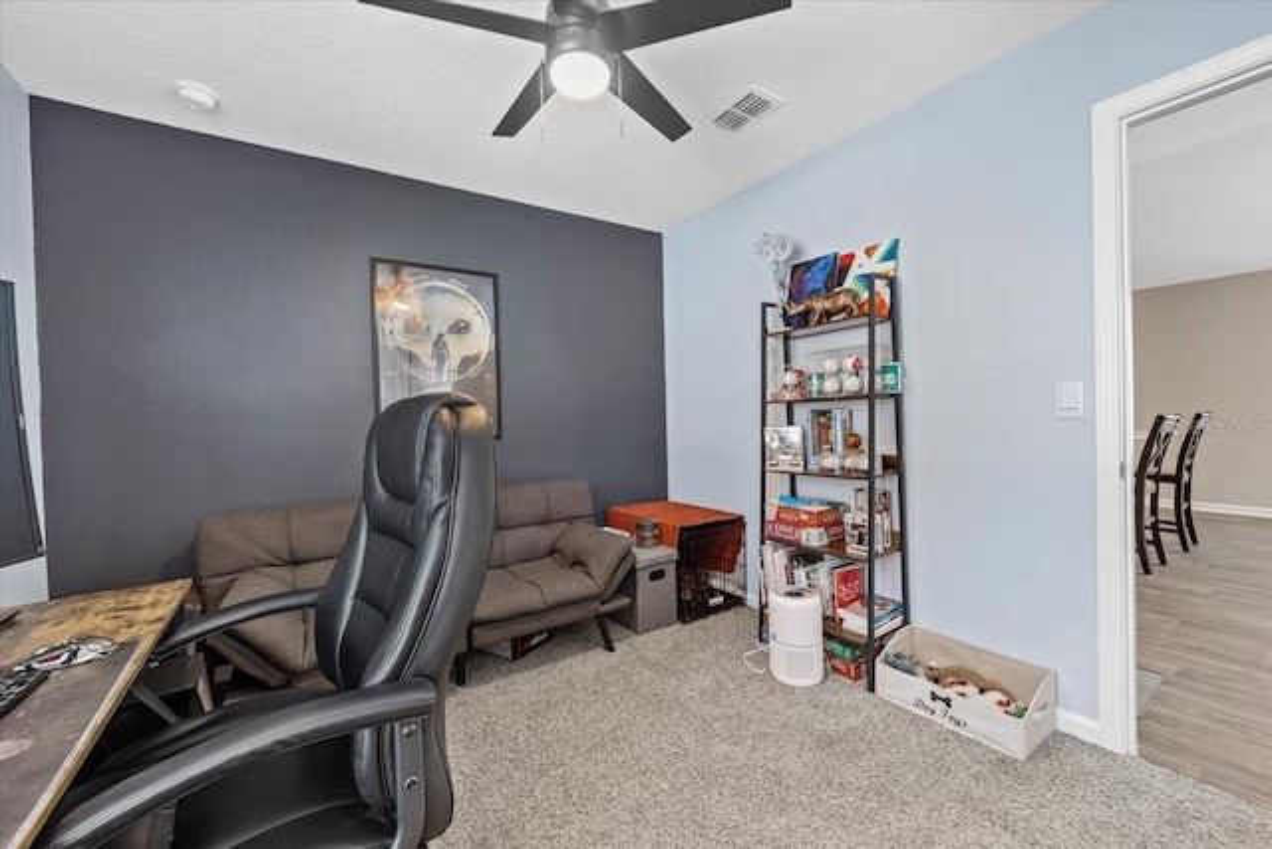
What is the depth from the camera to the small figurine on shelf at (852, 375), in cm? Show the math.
Edge pixels: (853, 355), (853, 394)
True span across the line of sight ~ 18.0 cm
Span in the image = 394 - 355 = 39 px
Focal length ~ 540 px
Distance = focal length * true span / span in the image = 540 * 18.0 / 39 = 249.2 cm
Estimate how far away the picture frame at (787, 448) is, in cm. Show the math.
Edge pixels: (785, 425), (785, 472)
True span across the line of sight ~ 24.3 cm
Span in the image = 472 - 425 = 47 px
Distance = focal length * true span / span in the image = 540 * 24.3 / 47 = 279.2 cm
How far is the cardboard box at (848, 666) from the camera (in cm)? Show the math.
Edge pixels: (826, 665), (865, 671)
True span across the line of sight ~ 17.4 cm
Span in the image = sqrt((865 - 826)**2 + (671 - 665)**2) = 39 px
Distance = focal length * true span / span in the image = 540 * 17.4 / 39 = 240.9 cm
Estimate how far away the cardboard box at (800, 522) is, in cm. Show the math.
Edge pixels: (766, 524), (844, 525)
True span across the line of sight ~ 37.6 cm
Span in the image = sqrt((844 - 766)**2 + (525 - 524)**2) = 78 px
Distance = focal length * true span / span in the image = 540 * 37.6 / 78 = 260.3 cm
